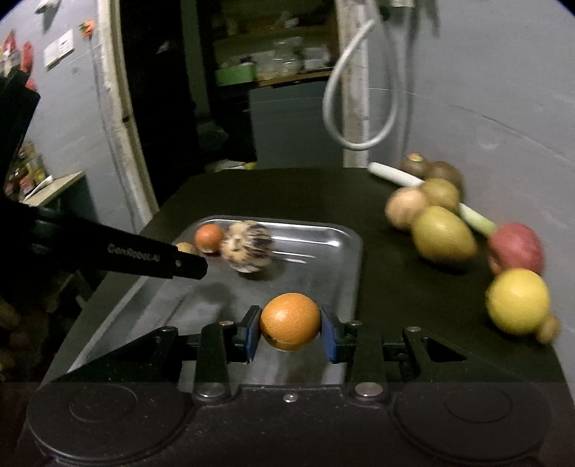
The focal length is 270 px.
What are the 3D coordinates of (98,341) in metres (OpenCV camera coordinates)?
(-0.169, 0.082, 0.180)

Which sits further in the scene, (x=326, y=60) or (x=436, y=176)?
(x=326, y=60)

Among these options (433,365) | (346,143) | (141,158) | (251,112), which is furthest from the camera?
(251,112)

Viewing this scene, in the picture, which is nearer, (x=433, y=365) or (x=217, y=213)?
(x=433, y=365)

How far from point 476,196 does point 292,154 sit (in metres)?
0.890

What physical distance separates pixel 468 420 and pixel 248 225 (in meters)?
0.228

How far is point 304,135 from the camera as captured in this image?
1.047m

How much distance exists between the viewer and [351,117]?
2.191ft

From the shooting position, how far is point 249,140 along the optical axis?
1.553 m

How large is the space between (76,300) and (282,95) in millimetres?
1328

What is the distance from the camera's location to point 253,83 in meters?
1.651

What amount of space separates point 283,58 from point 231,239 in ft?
6.212

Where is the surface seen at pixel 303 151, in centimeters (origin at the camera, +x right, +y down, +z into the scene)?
(5.3, -40.4, 109.1)

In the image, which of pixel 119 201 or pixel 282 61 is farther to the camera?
pixel 282 61

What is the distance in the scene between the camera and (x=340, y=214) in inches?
13.58

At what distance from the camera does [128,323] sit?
0.212 m

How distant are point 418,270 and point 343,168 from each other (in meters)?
0.282

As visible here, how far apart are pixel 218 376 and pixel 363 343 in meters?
0.047

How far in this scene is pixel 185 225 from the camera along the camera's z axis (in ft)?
1.171

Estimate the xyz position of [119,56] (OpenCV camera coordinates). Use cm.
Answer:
(-56.0, -62.0, 57.4)

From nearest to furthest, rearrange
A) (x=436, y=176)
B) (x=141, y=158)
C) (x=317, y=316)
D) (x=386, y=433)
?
(x=386, y=433) < (x=317, y=316) < (x=436, y=176) < (x=141, y=158)

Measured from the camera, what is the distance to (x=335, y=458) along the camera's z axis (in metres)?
0.035

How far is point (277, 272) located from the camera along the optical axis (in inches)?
10.43
